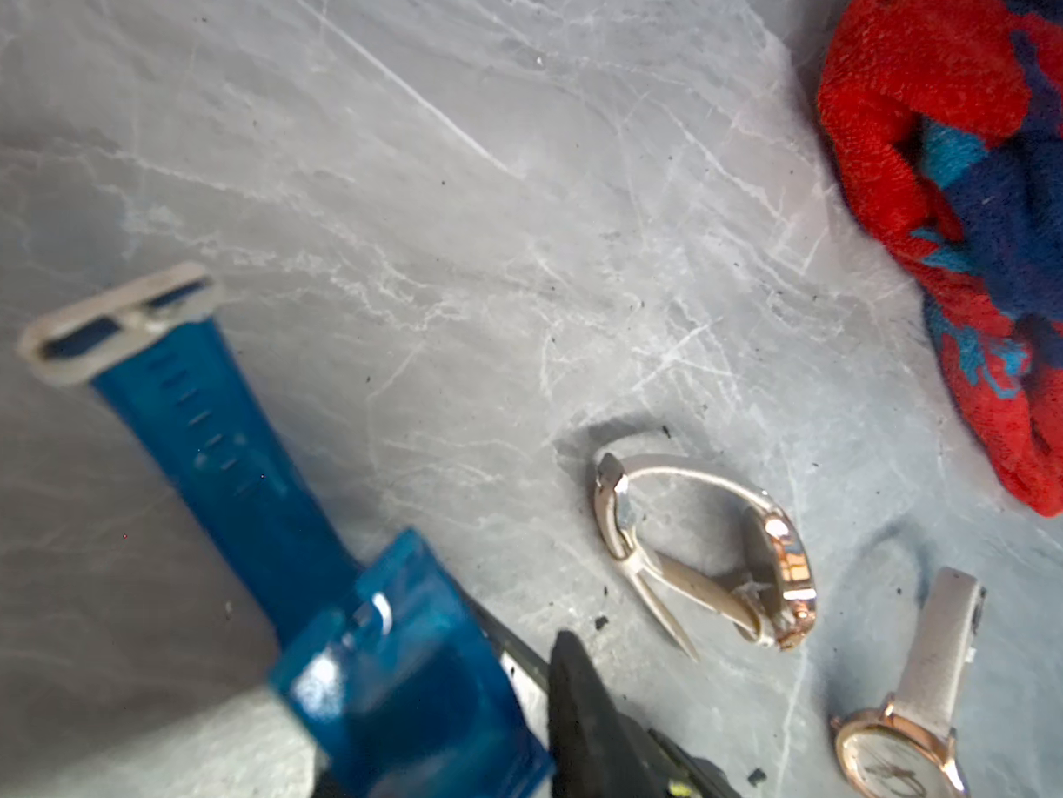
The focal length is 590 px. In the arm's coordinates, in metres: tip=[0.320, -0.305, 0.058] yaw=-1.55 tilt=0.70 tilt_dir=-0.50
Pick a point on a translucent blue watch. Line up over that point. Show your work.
Translucent blue watch: at (391, 680)
Spot straight below the gripper: (487, 663)
Error right in the picture ≈ -0.021 m
Error up in the picture ≈ 0.008 m (measured in the arm's xy plane; from this camera angle, the point appears below the landing spot)
Picture right, in the arm's axes = (cos(yaw), sin(yaw)) = (cos(-1.55), sin(-1.55)) = (0.021, -1.000)
Picture up, in the arm's axes = (-sin(yaw), cos(yaw)) = (1.000, 0.021)
Move = error right × picture right + error up × picture up = -0.021 × (0.021, -1.000) + 0.008 × (1.000, 0.021) = (0.008, 0.021) m
Target = tip + move = (0.320, -0.305) + (0.008, 0.021) = (0.328, -0.284) m
Distance to move = √(0.008² + 0.021²) = 0.022 m
Lined up already (within 0.02 m)? 0.022 ≥ 0.02, so no
